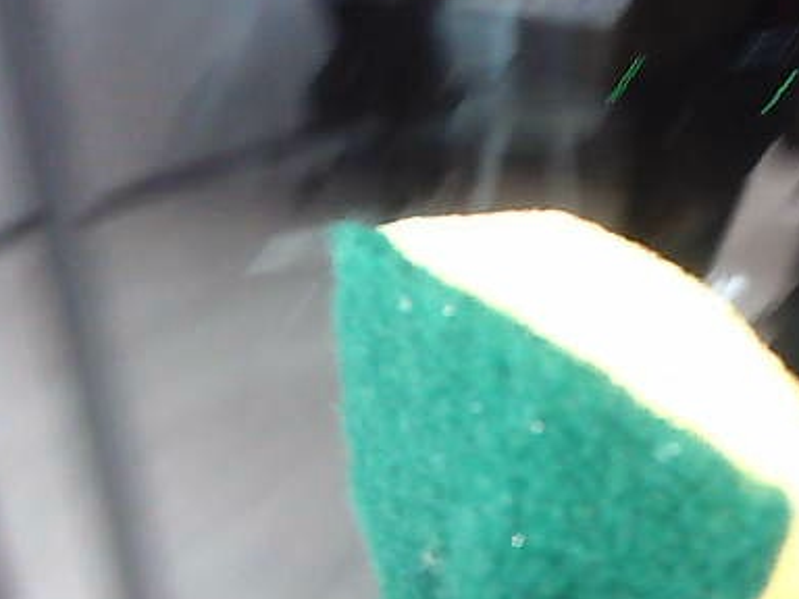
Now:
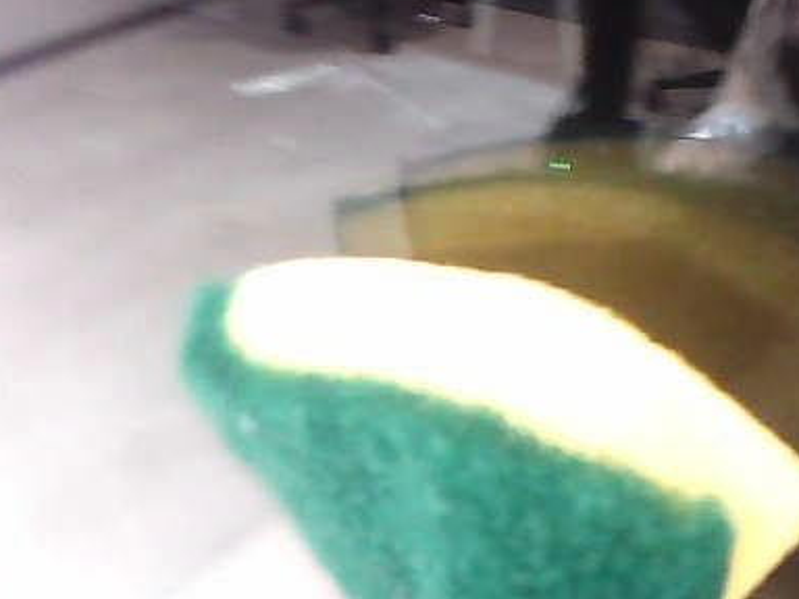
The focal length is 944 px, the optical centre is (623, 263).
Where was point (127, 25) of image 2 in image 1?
[155, 184]
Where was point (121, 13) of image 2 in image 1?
[150, 172]
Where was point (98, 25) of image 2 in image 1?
[128, 184]
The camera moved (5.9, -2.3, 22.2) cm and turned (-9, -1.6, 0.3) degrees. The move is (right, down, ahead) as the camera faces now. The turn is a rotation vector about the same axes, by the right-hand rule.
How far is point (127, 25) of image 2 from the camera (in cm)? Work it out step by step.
In image 1: (155, 184)
Lens distortion: small
Without the rotation = (155, 184) rotated by (9, 1.6, -0.3) degrees = (175, 36)
Parallax in x = 175 − 127 = 48 px
Pixels from centre = 175 − 623 = -448 px
Depth = (focal length × move right − pixels from centre × move ahead) / parallax = (944 × 5.9 − (-448) × 22.2) / 48 = (5569.6 − (-9945.6)) / 48 = 15515.2 / 48 = 323.2 cm
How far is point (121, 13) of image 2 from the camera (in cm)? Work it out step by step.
In image 1: (150, 172)
Lens distortion: small
Without the rotation = (150, 172) rotated by (9, 1.6, -0.3) degrees = (169, 24)
Parallax in x = 169 − 121 = 48 px
Pixels from centre = 169 − 623 = -454 px
Depth = (focal length × move right − pixels from centre × move ahead) / parallax = (944 × 5.9 − (-454) × 22.2) / 48 = (5569.6 − (-10078.8)) / 48 = 15648.4 / 48 = 326.0 cm
